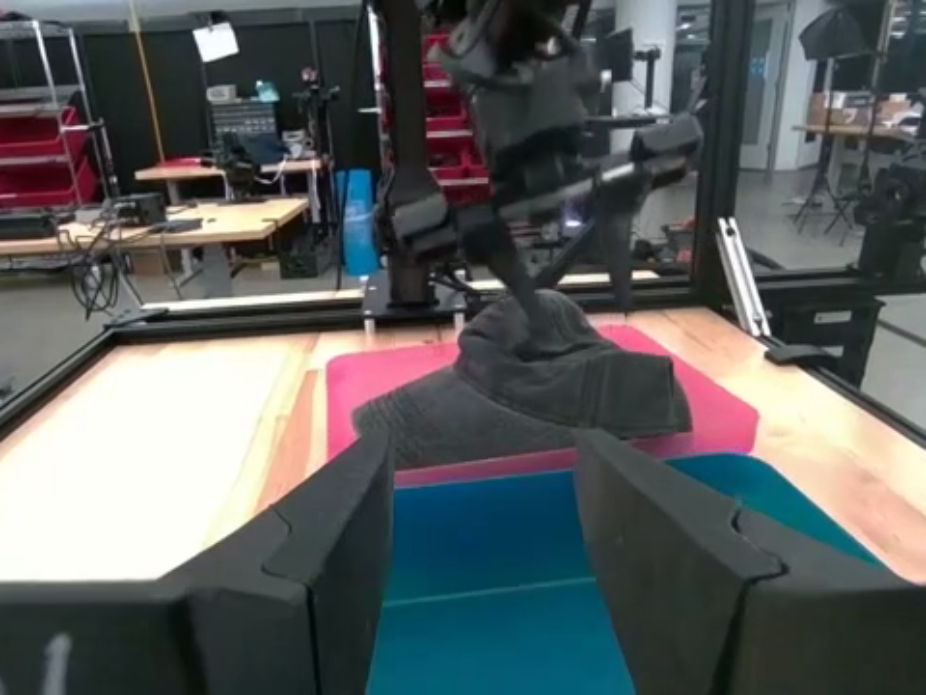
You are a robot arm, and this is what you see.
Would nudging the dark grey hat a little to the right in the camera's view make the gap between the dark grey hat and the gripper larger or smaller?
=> larger
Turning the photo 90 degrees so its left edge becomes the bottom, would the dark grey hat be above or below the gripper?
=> above
